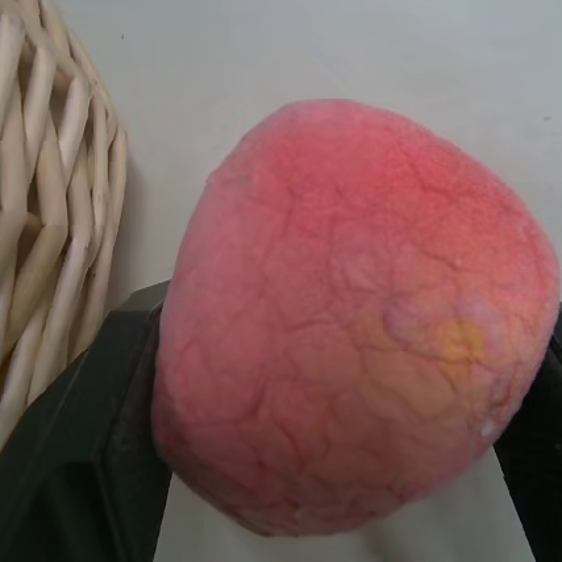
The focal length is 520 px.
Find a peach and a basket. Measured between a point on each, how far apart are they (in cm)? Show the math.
Peach: pixel (361, 306), depth ≈ 5.8 cm
Basket: pixel (1, 141), depth ≈ 8.1 cm
Offset in the image plane ≈ 5.8 cm
Depth offset = 8.1 - 5.8 = 2.3 cm
Distance = √(offset in the image plane² + depth offset²) = √(5.8² + 2.3²) = 6.2 cm
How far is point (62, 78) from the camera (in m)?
0.097
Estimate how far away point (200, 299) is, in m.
0.063
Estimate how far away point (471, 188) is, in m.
0.067
